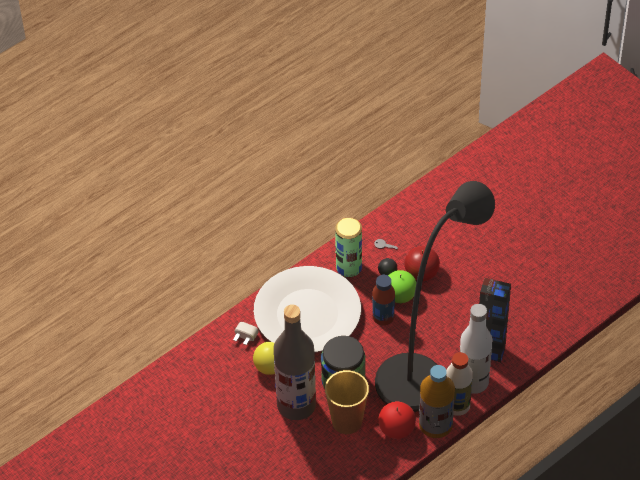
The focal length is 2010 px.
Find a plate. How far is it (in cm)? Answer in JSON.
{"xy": [316, 301], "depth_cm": 402.5}
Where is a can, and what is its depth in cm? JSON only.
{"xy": [348, 247], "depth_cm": 398.5}
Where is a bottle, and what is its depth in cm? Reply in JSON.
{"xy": [436, 403], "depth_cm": 373.0}
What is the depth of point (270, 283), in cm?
403.7
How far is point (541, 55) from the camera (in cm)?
499.4
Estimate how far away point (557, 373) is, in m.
4.81
